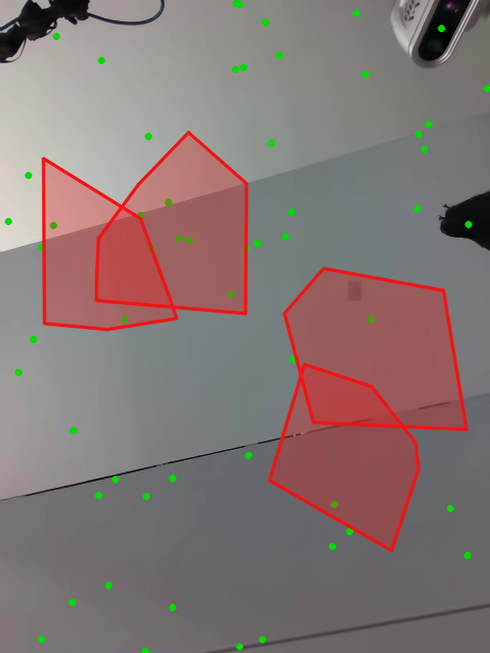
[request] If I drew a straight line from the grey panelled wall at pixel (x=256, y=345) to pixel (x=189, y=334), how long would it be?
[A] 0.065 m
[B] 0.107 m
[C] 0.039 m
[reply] B
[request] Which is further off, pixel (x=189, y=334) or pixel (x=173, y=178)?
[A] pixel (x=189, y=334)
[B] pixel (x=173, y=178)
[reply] B
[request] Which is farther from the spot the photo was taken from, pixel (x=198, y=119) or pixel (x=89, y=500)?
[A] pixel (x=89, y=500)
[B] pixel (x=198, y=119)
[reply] B
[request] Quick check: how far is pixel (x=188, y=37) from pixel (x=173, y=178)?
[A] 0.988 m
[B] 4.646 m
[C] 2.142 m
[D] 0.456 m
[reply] D
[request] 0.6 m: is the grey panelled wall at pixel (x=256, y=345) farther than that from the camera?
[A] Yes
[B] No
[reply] A
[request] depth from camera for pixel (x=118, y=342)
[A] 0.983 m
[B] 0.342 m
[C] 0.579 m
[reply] A
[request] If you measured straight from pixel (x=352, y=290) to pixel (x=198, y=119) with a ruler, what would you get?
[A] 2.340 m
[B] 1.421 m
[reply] B
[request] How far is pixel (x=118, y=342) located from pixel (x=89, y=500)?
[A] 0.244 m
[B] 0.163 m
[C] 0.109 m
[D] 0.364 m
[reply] A
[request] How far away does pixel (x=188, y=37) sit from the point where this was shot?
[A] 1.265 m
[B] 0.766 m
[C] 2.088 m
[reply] C
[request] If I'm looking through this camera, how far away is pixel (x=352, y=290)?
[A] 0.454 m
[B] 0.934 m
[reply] B
